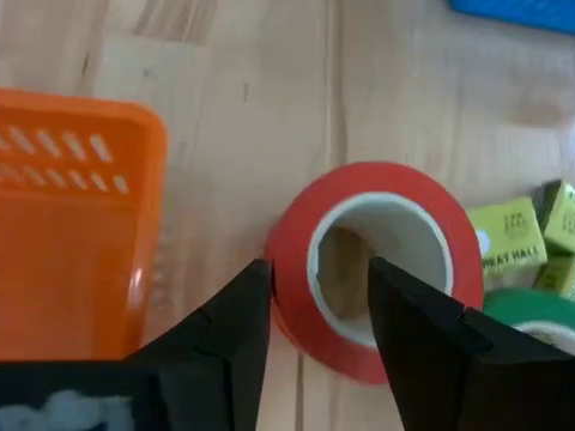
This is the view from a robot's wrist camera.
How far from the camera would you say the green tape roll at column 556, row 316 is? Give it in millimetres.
Around 138 millimetres.

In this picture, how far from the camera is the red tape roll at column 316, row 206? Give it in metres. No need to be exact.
It's 0.11 metres away.

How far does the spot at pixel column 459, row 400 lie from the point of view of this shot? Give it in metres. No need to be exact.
Depth: 0.06 metres.

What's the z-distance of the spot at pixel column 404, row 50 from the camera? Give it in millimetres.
That's 180 millimetres.

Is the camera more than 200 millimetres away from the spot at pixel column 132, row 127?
no

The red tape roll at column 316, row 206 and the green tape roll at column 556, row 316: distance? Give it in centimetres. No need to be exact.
Around 10 centimetres, point to point.

